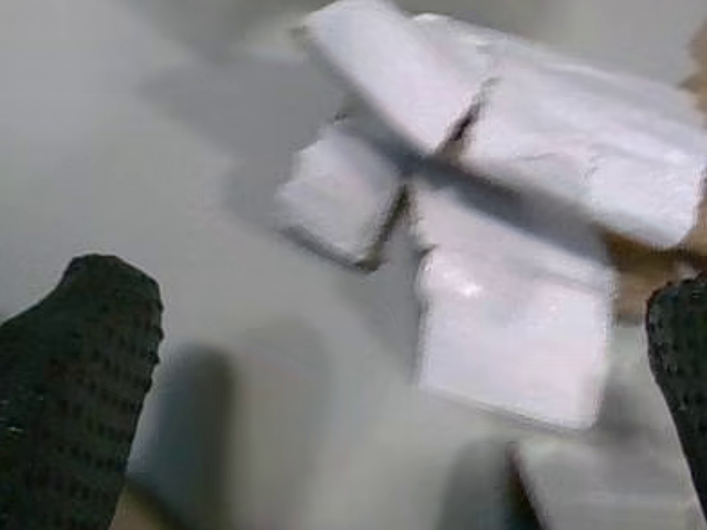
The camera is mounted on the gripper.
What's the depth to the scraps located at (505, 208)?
148 millimeters, roughly.

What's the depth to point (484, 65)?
143 millimeters, roughly.

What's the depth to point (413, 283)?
151 millimeters, roughly.

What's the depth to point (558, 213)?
153 millimeters, roughly.

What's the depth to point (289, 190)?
141 millimeters, roughly.

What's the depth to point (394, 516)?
131 millimeters, roughly.

